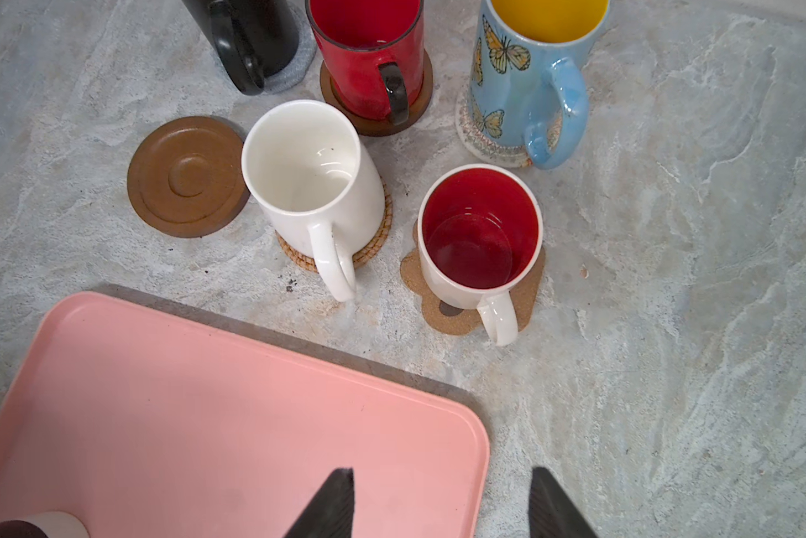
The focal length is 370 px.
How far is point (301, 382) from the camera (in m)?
0.310
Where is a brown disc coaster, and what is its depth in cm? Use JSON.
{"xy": [187, 191], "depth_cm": 34.1}
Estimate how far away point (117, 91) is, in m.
0.370
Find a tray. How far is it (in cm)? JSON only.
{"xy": [176, 430], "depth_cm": 30.3}
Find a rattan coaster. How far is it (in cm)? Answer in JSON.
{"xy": [364, 255], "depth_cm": 33.1}
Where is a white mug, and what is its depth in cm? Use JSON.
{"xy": [324, 226], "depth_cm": 25.3}
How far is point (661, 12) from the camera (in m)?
0.391
